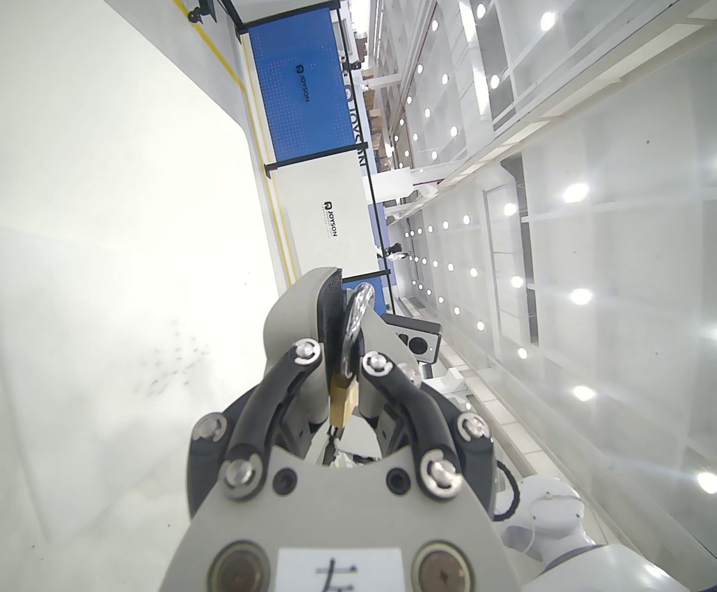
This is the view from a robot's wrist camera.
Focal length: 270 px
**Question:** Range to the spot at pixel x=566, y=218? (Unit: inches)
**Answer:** Roughly 243.1 inches from the viewpoint.

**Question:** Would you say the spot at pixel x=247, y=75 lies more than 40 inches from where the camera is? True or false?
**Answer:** true

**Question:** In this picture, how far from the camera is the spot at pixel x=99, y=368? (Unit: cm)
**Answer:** The camera is 19.9 centimeters from the spot at pixel x=99, y=368.

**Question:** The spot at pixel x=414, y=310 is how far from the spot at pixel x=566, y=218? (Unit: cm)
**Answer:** The distance is about 532.3 centimeters.

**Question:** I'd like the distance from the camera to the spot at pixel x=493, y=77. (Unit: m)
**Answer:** Estimated at 6.473 meters.

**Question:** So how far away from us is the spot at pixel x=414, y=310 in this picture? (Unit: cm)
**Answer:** Roughly 1005.1 centimeters from the viewpoint.

